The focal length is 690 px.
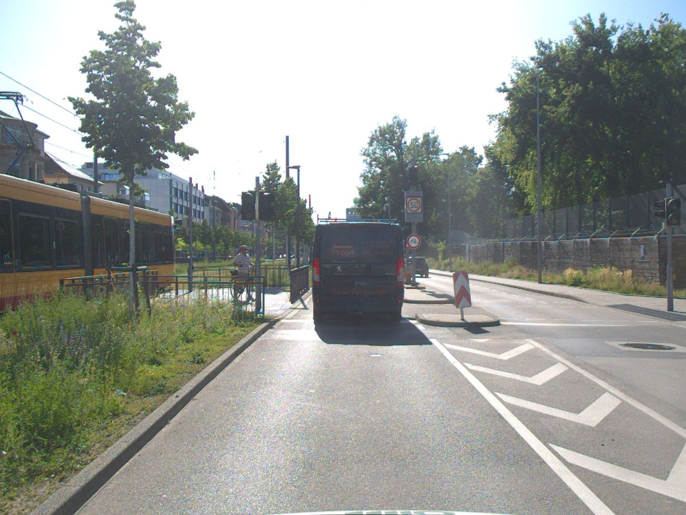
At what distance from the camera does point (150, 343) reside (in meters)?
9.96

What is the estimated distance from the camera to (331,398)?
7.27 metres

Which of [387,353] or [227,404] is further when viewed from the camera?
[387,353]

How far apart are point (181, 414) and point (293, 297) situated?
52.0 feet

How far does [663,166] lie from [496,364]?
37783mm

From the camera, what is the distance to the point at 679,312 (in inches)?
718

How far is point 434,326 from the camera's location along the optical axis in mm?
14684

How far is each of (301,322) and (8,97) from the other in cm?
910

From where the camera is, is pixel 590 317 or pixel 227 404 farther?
pixel 590 317

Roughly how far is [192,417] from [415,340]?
259 inches

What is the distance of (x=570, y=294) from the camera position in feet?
83.4

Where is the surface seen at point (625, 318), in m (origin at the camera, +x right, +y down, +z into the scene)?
(7.08, 1.46, 17.16)

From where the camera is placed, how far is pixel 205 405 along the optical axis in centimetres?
696

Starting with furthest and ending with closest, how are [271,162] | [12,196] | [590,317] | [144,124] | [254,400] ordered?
[271,162], [590,317], [12,196], [144,124], [254,400]

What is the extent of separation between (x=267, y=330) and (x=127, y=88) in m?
5.12

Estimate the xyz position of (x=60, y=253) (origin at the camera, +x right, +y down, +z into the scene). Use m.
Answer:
(-7.74, -0.11, 19.23)

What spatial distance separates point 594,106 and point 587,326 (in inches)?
1211

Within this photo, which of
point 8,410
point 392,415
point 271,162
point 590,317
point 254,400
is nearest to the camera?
point 8,410

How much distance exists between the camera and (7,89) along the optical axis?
17.0 m

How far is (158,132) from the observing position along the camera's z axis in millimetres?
13516

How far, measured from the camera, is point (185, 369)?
8.59m

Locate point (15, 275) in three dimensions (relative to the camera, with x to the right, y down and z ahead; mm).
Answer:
(-7383, 389, 15843)

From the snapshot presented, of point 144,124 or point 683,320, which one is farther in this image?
point 683,320
